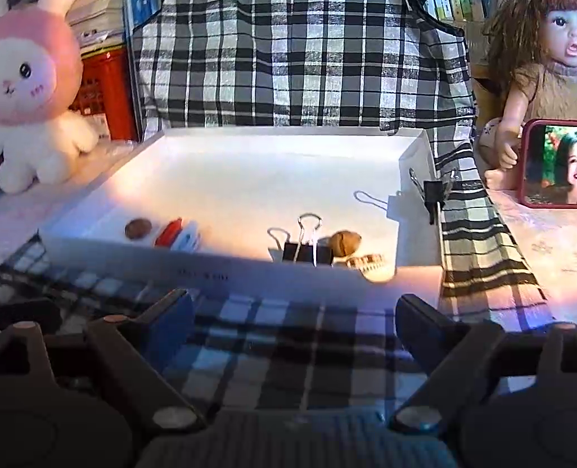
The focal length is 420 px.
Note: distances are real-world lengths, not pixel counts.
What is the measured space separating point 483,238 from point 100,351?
28.3cm

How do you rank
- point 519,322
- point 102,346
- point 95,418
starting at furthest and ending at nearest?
point 519,322 > point 102,346 > point 95,418

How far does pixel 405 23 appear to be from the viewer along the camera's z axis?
41.0cm

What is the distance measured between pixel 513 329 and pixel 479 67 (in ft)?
1.15

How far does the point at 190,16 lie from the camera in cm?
44.1

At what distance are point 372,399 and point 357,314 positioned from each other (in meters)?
0.06

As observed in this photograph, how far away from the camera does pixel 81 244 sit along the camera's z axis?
0.29m

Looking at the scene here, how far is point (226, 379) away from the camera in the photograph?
21.4 centimetres

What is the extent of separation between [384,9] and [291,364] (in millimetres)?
383

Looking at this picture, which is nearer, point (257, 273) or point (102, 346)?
point (102, 346)

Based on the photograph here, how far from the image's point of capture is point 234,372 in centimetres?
21.7

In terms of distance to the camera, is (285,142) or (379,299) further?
(285,142)

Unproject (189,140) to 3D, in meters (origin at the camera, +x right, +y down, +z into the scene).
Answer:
(-0.115, -0.108, 0.469)

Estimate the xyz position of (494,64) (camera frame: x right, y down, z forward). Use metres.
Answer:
(0.222, -0.179, 0.386)

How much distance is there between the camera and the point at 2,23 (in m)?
0.38

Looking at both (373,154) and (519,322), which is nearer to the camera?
(519,322)

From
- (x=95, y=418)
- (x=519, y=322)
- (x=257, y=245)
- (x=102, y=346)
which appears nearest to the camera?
(x=95, y=418)

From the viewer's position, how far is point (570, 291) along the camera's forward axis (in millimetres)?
235

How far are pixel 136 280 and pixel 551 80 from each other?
0.42 m

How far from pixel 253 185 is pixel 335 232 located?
0.377ft

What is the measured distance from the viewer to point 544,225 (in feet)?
0.99

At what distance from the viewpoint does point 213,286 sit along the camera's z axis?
271 mm

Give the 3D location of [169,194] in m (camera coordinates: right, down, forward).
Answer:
(-0.118, -0.038, 0.402)
